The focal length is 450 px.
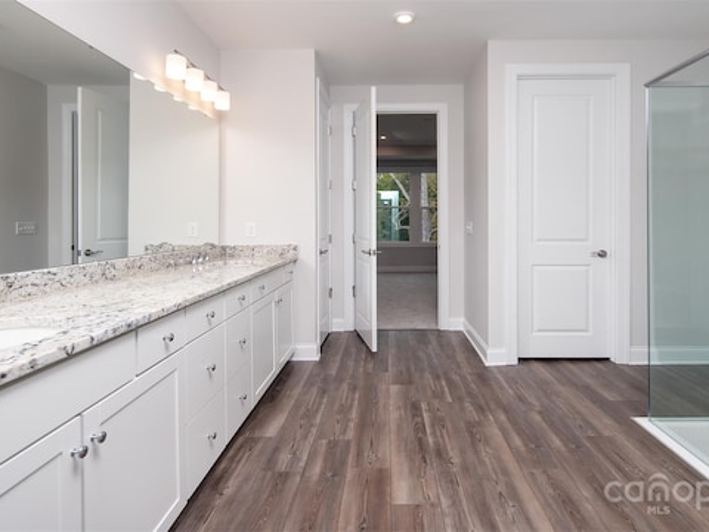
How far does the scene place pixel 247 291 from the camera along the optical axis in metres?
2.42

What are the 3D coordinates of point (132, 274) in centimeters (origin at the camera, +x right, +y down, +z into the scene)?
(-116, 4, 247)

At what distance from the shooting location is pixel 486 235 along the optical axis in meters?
3.48

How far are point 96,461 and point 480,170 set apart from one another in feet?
10.8

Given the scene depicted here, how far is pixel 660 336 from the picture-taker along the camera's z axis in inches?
98.1

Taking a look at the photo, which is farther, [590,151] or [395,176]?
[395,176]

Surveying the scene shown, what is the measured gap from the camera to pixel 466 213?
4418mm

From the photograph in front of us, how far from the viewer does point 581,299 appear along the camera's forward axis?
3.40 metres

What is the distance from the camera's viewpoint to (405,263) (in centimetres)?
1081

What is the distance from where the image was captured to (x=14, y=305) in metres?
1.63

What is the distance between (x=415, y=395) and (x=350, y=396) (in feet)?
1.34

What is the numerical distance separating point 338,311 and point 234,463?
9.01 feet

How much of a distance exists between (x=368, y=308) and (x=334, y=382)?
94 cm

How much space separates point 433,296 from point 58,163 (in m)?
5.78

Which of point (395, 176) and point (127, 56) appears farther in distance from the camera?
point (395, 176)

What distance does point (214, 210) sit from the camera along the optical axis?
3.52 m

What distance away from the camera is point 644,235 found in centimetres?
332

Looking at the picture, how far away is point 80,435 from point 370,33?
3.10 m

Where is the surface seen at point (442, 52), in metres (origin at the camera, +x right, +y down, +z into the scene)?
(0.72, -1.74, 3.60)

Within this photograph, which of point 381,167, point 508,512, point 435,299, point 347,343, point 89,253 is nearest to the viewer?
point 508,512

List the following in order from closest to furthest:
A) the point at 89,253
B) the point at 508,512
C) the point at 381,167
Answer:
the point at 508,512 → the point at 89,253 → the point at 381,167

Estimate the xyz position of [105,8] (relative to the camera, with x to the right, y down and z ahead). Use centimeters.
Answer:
(-117, -123, 224)

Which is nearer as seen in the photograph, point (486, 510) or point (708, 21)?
point (486, 510)
